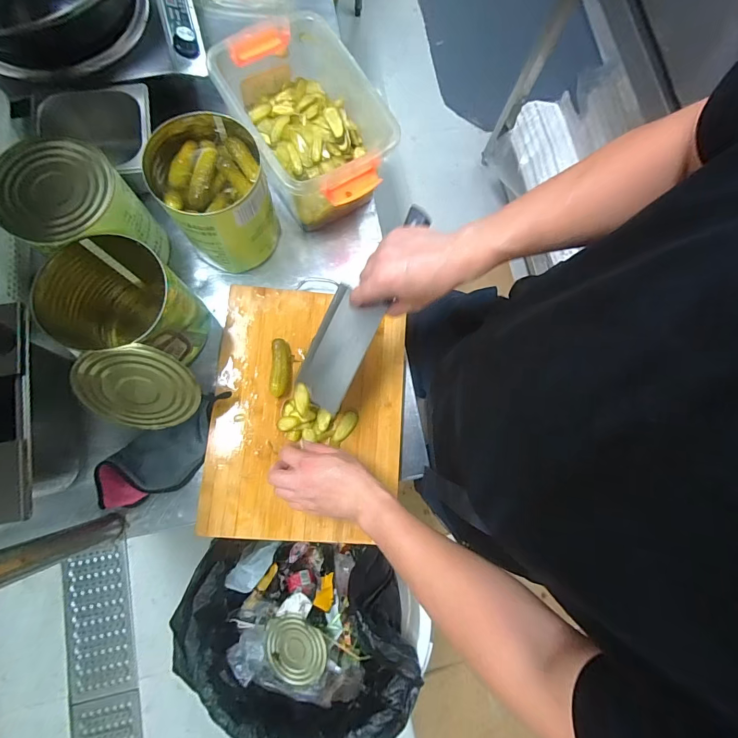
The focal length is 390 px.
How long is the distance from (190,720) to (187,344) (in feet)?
4.094

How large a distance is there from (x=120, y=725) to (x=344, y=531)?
1.175 metres

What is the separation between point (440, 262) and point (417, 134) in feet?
4.566

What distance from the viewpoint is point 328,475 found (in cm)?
50.6

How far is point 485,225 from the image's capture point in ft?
1.424

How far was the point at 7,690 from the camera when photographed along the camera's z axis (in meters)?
1.106

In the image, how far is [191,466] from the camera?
0.585 m

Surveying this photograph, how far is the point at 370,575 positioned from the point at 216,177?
84.2 centimetres

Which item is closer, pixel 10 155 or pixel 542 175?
pixel 10 155

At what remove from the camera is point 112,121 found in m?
0.631

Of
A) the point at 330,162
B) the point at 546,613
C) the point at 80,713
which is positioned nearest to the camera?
the point at 546,613

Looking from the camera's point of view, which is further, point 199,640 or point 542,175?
point 542,175

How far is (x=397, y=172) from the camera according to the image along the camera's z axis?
5.068ft

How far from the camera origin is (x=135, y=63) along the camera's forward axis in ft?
2.023

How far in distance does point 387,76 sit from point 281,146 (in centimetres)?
134.3

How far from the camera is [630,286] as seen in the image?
274 mm

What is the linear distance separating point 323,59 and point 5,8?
46.2 centimetres

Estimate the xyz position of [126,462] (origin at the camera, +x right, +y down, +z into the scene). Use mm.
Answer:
(-365, 141, 585)

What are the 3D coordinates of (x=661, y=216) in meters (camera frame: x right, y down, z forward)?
(0.213, -0.111, 0.283)

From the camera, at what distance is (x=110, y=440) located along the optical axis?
0.598 meters

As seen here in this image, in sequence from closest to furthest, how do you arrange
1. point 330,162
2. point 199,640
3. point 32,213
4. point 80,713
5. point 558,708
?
point 558,708 < point 32,213 < point 330,162 < point 199,640 < point 80,713

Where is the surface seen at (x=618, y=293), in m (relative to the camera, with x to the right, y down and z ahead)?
(0.181, -0.055, 0.282)

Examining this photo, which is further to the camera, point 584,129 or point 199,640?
point 584,129
